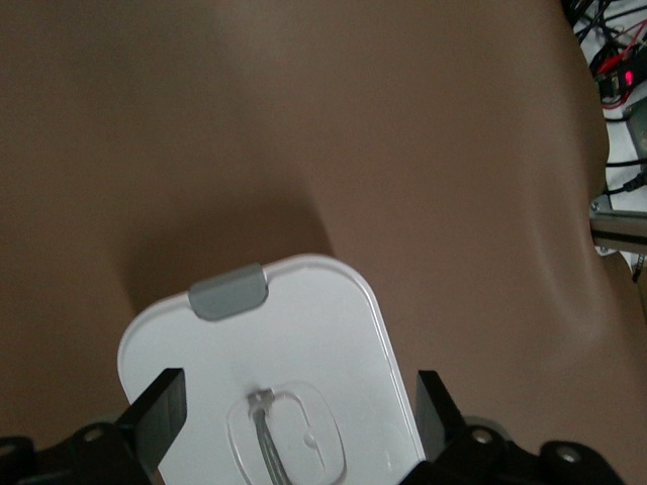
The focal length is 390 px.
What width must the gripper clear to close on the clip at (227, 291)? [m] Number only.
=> 0.039
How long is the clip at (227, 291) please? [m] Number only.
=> 0.070
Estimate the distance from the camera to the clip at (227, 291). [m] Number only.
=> 0.342
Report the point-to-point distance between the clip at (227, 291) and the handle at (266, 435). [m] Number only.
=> 0.150
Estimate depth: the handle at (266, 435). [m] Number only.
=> 0.376
